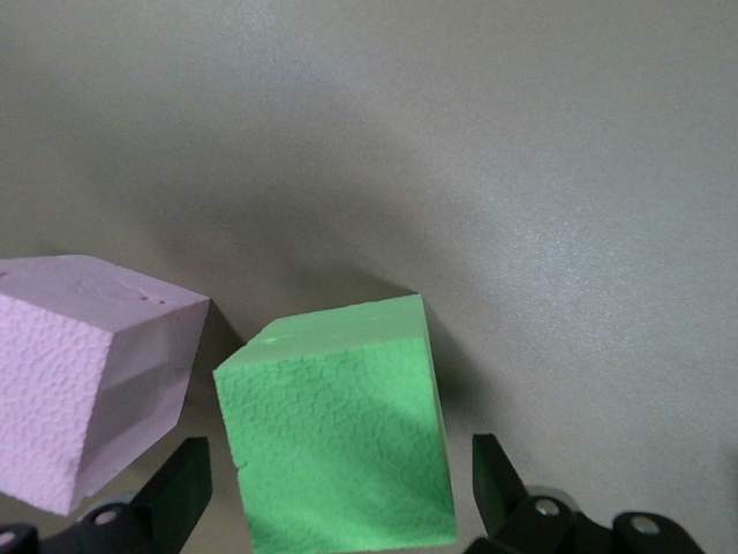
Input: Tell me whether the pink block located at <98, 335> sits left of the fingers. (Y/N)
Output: Y
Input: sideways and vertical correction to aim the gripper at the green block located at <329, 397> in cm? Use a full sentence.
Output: Relative to where the gripper currently aims, the green block located at <329, 397> lies 0.1 cm to the left and 3.4 cm up.
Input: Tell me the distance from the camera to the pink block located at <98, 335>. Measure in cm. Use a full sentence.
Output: The pink block located at <98, 335> sits 12.3 cm from the camera.
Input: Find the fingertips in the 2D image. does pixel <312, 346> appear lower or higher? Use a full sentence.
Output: Pixel <312, 346> is higher in the 2D image.
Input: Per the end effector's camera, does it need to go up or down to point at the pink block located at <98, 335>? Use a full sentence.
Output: In the camera picture, the vertical way to aim at the pink block located at <98, 335> is up.
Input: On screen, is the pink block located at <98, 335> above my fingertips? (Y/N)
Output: Y.
